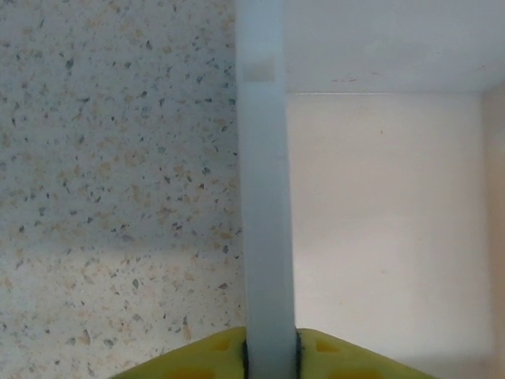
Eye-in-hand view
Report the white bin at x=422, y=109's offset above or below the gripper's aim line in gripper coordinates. For the arm to point straight at the white bin at x=422, y=109, its up/down shift in the tool frame is 4.5cm up.
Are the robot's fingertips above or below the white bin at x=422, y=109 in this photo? The robot's fingertips appear below the white bin at x=422, y=109 in the photo.
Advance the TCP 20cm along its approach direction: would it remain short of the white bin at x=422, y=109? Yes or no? No
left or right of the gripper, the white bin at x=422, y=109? The side of the gripper that the white bin at x=422, y=109 is on is the right.
